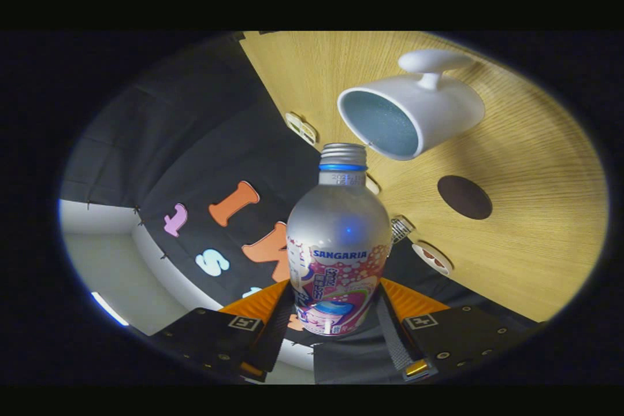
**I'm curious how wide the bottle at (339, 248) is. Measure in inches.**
Around 2.3 inches, I'd say.

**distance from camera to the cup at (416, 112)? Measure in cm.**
Depth: 7.6 centimeters.

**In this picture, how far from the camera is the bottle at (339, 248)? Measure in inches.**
3.6 inches.

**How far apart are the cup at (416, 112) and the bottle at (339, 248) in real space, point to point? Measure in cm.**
Estimated: 9.0 centimeters.

